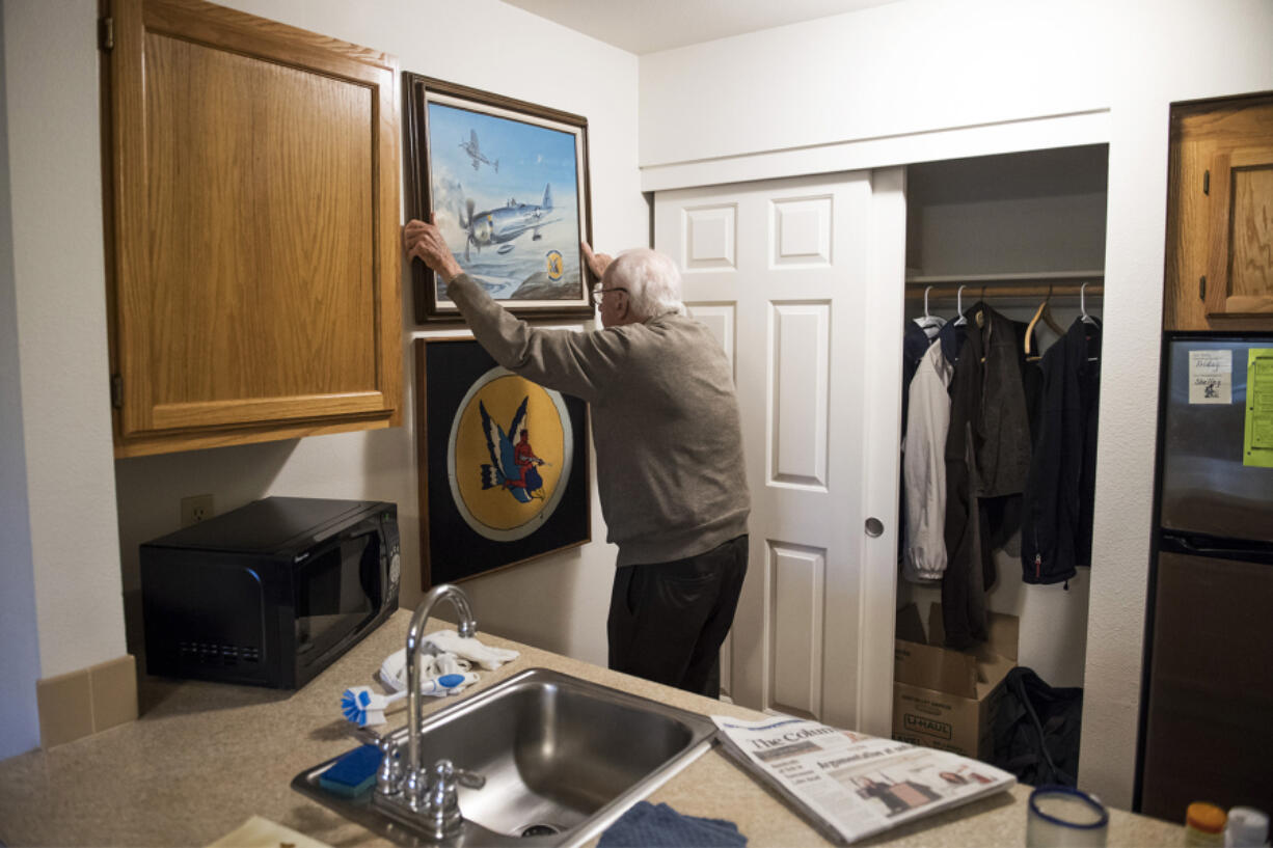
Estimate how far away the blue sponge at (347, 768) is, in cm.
124.2
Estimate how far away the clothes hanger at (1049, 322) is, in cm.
298.1
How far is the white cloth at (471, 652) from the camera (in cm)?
175.5
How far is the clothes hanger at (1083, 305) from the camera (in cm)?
281.9
